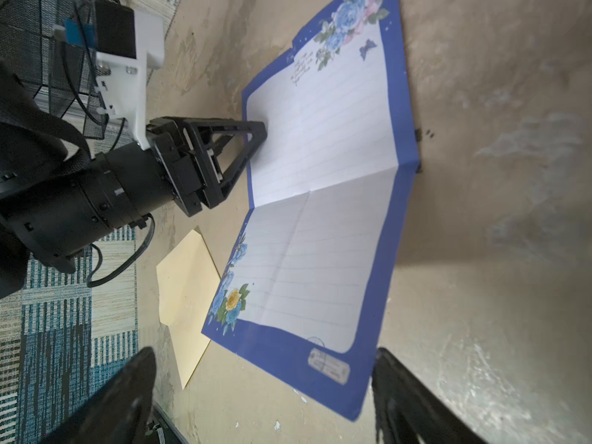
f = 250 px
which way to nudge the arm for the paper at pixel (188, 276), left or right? For alignment with the paper at pixel (188, 276), the direction of travel is left.
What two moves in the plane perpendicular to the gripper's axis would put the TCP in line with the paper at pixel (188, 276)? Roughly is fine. In gripper coordinates, pointing the fingers straight at the paper at pixel (188, 276) calls for a shift of 0.13m left and 0.17m down.
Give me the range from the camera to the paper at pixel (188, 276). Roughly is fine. The range from the camera to the paper at pixel (188, 276) is 0.41m.
